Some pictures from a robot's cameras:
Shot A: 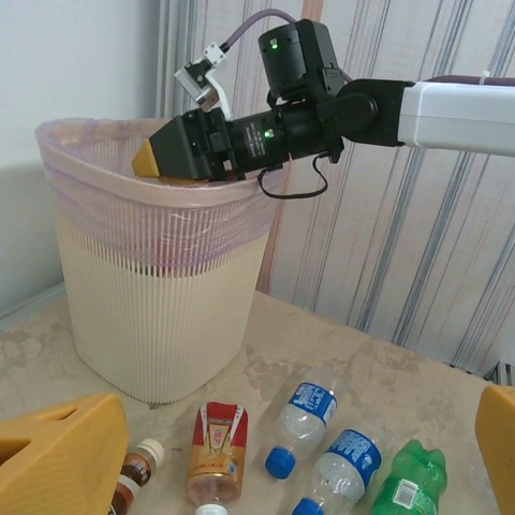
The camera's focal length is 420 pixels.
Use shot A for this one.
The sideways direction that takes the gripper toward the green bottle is right.
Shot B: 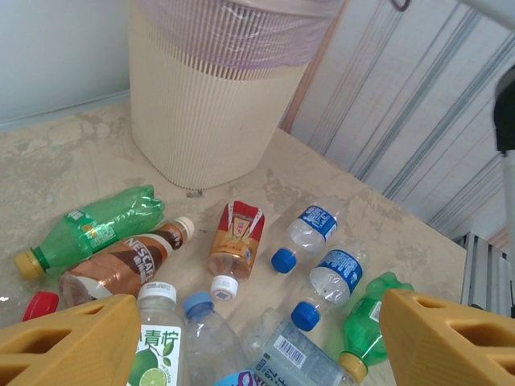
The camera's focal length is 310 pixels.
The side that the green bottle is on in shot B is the left.
